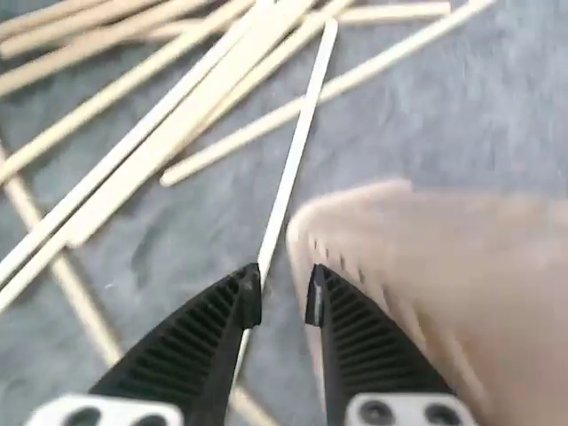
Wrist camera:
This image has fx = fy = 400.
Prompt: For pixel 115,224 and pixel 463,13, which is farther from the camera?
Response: pixel 463,13

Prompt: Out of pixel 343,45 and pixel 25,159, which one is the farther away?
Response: pixel 343,45

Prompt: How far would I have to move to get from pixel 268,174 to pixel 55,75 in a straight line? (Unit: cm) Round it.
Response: 10 cm

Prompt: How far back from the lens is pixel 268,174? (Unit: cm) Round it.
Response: 19 cm

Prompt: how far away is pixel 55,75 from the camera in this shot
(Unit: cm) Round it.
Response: 16 cm

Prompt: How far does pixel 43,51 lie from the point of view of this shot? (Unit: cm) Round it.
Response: 16 cm

